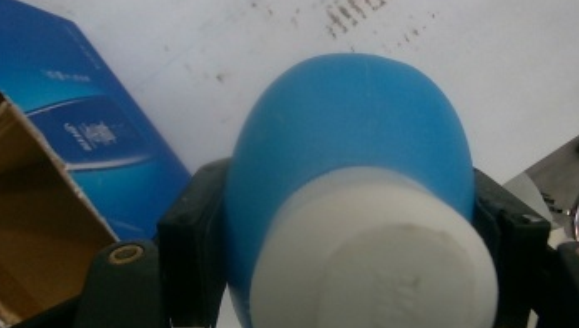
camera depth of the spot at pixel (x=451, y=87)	355 mm.
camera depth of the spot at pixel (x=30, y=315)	245 mm.
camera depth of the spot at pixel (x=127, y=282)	63 mm.
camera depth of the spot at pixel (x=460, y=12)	341 mm.
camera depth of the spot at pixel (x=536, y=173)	982 mm.
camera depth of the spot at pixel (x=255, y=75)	355 mm.
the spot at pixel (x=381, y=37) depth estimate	347 mm.
